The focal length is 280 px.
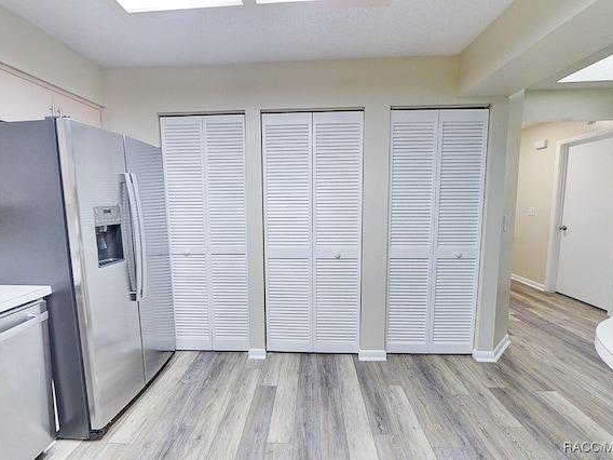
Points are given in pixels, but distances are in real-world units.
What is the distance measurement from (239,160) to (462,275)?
2.16m

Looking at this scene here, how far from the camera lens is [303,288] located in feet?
8.10

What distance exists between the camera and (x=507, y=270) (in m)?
2.49

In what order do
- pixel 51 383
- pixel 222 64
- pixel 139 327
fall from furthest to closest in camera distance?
pixel 222 64 → pixel 139 327 → pixel 51 383

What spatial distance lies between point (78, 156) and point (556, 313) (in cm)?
489

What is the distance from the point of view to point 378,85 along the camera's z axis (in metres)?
2.26

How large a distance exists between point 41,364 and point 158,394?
798 millimetres

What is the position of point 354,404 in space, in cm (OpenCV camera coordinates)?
(32, 119, 193)

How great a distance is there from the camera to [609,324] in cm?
107

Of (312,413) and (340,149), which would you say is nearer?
(312,413)

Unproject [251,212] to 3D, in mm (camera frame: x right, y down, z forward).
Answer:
(-473, -154, 2382)

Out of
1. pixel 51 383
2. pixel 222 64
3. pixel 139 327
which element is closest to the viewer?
pixel 51 383

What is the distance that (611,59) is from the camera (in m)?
2.37

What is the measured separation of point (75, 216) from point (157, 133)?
116 centimetres

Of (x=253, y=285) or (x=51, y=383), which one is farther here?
(x=253, y=285)

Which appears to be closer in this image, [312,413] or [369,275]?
[312,413]

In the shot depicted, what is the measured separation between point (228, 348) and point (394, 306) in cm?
155

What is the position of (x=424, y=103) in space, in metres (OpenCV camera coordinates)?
(0.94, -1.02, 2.28)

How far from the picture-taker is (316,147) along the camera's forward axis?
233 centimetres

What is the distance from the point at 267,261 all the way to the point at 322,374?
1017mm

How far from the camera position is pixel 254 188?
2.36 meters

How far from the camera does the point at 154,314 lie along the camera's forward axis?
6.96 ft

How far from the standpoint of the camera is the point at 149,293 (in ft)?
6.68
